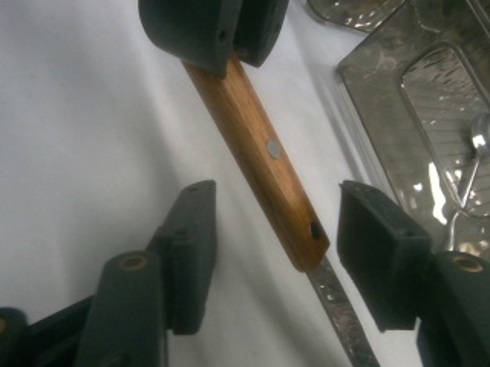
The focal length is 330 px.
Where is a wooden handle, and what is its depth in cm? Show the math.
Location: (228, 95)
Opposite edges: (219, 78), (314, 269)
Span in pixels = sqrt((314 - 219)^2 + (269 - 78)^2) = 213 px
Actual span ≈ 5.6 cm
Distance = focal length * actual span / span in pixels = 330 * 5.6 / 213 = 8.7 cm
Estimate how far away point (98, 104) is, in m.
0.12
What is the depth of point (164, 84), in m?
0.13
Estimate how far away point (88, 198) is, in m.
0.10
